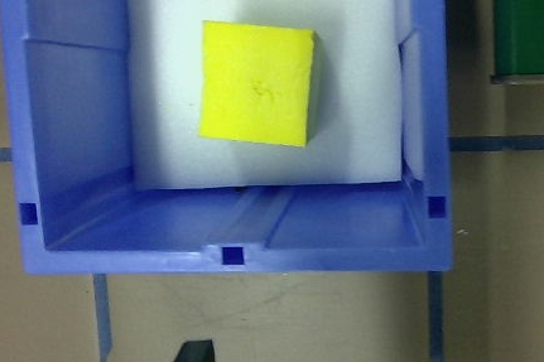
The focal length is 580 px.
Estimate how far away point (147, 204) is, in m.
0.361
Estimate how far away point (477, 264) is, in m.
0.414
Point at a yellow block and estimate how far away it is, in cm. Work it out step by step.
Position in the image: (258, 66)
Endpoints: (250, 141), (259, 26)
Apparent span = sqrt((259 - 250)^2 + (141 - 26)^2) = 115 px
Real span: about 6.2 cm
Depth = focal length * real span / apparent span = 580 * 6.2 / 115 = 31.3 cm
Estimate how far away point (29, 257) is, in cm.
28.4
